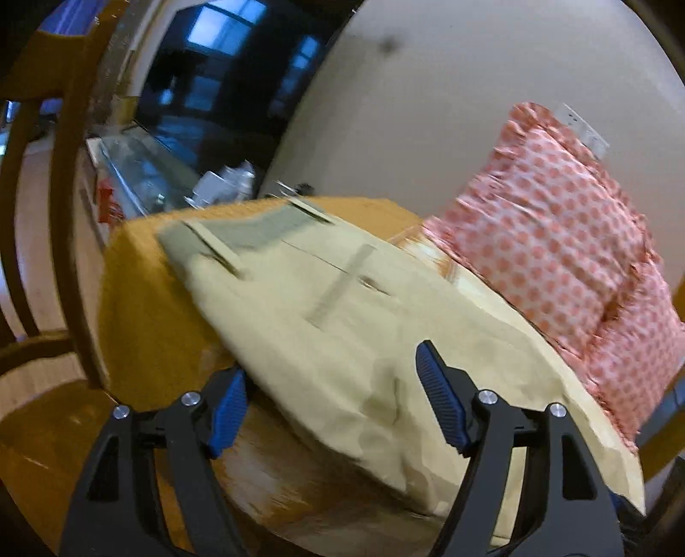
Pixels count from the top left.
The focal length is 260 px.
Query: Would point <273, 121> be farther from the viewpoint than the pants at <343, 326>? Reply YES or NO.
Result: YES.
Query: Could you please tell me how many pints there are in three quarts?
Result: Six pints
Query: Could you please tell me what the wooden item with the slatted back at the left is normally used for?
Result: It is normally used for sitting on.
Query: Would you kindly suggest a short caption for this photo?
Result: Gripper near a beige garment indoors
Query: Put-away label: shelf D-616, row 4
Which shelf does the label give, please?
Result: D-616
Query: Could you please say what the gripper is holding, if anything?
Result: Nothing, its jaws are open
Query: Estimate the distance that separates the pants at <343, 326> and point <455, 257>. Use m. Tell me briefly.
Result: Estimated: 0.410 m.
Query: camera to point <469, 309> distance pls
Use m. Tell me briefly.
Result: Looks like 0.240 m.
